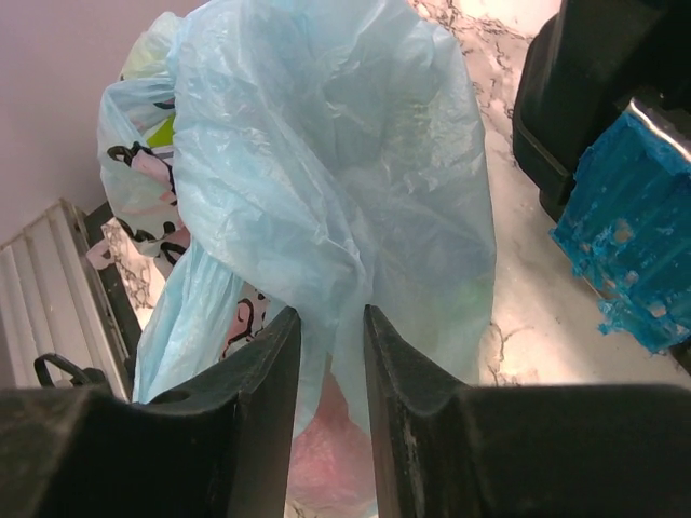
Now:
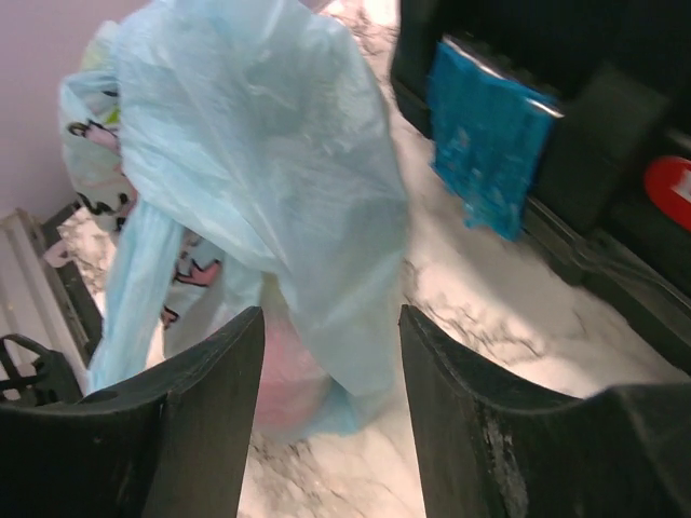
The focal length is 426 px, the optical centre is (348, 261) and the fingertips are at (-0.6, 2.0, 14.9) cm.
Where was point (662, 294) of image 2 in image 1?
out of view
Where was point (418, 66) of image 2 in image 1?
[572, 127]
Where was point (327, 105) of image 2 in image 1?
[415, 129]
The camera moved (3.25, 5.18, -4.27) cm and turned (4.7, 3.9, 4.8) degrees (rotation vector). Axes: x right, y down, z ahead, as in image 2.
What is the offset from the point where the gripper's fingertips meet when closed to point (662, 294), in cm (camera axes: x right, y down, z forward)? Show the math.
Same point in image 1: out of view, so can't triangulate
Depth by eye ≈ 15.4 cm
Right of the camera = (x - centre x) · depth / focal length = (662 - 348) · 15.4 / 426 = 11.4 cm
Down from the camera = (y - centre y) · depth / focal length = (294 - 261) · 15.4 / 426 = 1.2 cm
From the fingertips = (right, down, depth) - fingertips = (11.4, 1.2, 15.4) - (-0.6, 2.0, 14.9) = (12.0, -0.8, 0.5) cm
If I closed now, would that point be between the fingertips? no
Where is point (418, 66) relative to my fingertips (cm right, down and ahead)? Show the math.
Same point in image 1: (572, 127)
Lens distortion: small
With the camera's turn undone = (572, 127) rotated by (-4.7, -3.9, -4.8) degrees = (522, 152)
Disparity in x = 522 - 418 = 104 px
Pixels from centre = 522 - 348 = 174 px
Depth = (focal length · move right - pixels from centre · move ahead) / disparity = (426 · 3.25 - 174 · (-4.27)) / 104 = (1384.5 - (-742.98)) / 104 = 2127.48 / 104 = 20.5 cm
Right of the camera = (x - centre x) · depth / focal length = (418 - 348) · 20.5 / 426 = 3.4 cm
Down from the camera = (y - centre y) · depth / focal length = (66 - 261) · 20.5 / 426 = -9.4 cm
From the fingertips = (right, down, depth) - fingertips = (3.4, -9.4, 20.5) - (-0.6, 2.0, 14.9) = (4.0, -11.4, 5.6) cm
If I closed now, would that point be between the fingertips? no
